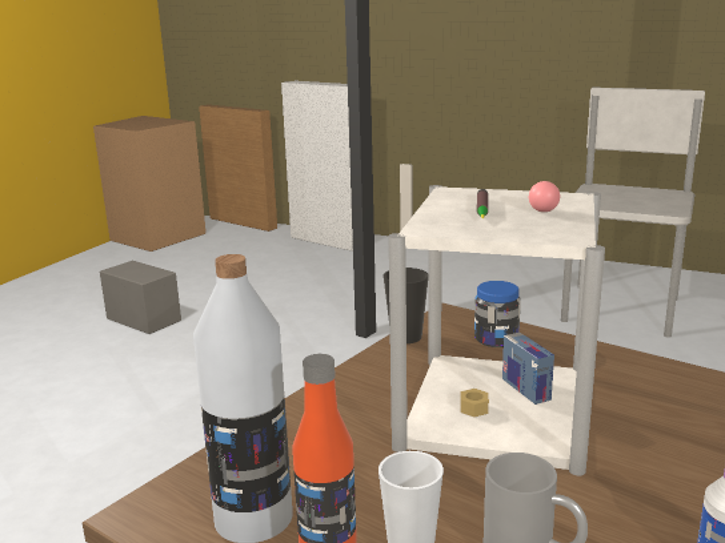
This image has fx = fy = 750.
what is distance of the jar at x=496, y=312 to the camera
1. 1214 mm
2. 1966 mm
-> 1.
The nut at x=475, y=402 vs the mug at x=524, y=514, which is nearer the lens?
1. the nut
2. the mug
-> 2.
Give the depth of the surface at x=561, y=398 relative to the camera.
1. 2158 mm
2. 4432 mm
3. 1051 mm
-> 3.
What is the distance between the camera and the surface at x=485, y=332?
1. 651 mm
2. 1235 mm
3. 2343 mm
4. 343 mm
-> 2.
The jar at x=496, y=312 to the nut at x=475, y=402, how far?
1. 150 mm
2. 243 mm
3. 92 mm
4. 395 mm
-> 2.
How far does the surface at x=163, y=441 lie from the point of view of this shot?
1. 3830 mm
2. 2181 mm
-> 2.
